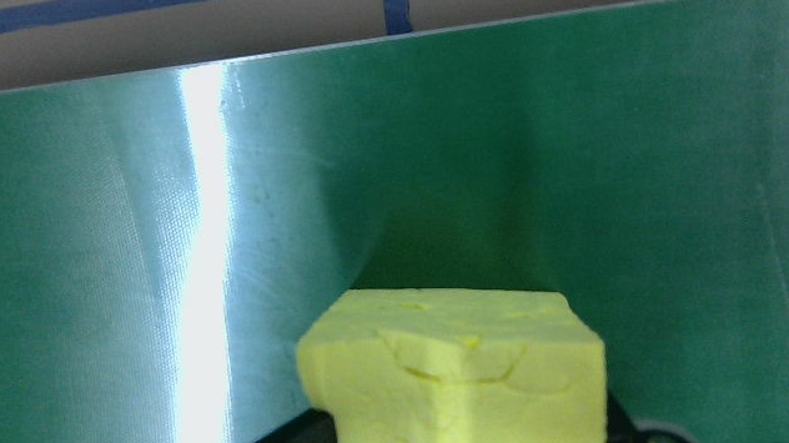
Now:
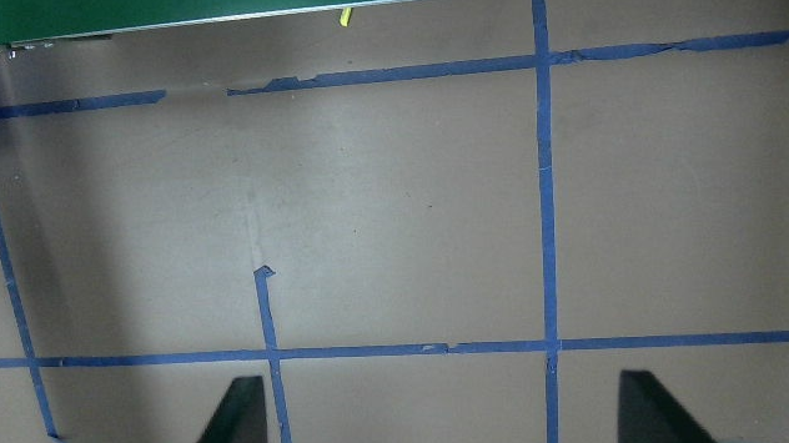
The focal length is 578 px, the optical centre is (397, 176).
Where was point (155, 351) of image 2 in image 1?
out of view
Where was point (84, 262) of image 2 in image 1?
out of view
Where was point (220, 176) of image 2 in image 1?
out of view
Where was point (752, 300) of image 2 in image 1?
out of view
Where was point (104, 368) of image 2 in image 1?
out of view
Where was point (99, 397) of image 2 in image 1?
out of view
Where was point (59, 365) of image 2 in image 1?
out of view
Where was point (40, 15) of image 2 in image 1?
out of view
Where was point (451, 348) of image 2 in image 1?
out of view
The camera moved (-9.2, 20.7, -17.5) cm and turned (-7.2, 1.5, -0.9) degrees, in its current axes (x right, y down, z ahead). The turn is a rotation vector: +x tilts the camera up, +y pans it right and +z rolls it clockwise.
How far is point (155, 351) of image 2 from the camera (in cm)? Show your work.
In image 1: out of view, so can't triangulate
Estimated depth ≈ 54.0 cm
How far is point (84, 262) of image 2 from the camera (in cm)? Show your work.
In image 1: out of view, so can't triangulate
Estimated depth ≈ 52.4 cm
